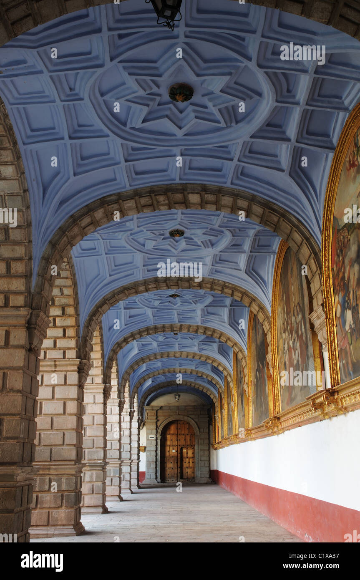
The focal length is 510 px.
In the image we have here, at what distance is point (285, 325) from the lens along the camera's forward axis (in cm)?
1091

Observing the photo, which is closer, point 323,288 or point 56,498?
point 323,288

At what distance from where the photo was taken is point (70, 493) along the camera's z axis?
10648 mm

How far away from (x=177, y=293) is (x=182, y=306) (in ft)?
3.63

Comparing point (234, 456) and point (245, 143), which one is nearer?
point (245, 143)

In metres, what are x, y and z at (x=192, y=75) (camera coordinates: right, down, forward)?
(0.17, -2.96, 7.03)

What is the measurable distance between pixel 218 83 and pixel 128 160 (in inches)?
90.2

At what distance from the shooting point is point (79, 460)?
36.8 ft

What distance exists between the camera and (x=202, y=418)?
34750 millimetres

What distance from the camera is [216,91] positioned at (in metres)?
7.34

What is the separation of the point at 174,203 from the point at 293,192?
2263mm

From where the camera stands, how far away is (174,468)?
1348 inches

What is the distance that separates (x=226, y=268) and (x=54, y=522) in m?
7.22

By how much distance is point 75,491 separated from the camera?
35.4ft

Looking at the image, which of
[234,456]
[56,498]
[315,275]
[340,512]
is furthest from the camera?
[234,456]

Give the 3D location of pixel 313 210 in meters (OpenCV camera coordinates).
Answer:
(2.23, -1.33, 8.54)

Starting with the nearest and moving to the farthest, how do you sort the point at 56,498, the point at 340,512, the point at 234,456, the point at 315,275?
the point at 340,512, the point at 315,275, the point at 56,498, the point at 234,456

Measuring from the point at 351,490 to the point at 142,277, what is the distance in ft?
28.2

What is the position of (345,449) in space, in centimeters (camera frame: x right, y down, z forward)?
(219, 211, 672)

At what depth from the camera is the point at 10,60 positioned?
21.2ft

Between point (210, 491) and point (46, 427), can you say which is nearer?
point (46, 427)

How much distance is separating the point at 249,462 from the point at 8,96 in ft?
42.9

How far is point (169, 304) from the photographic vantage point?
56.0 feet
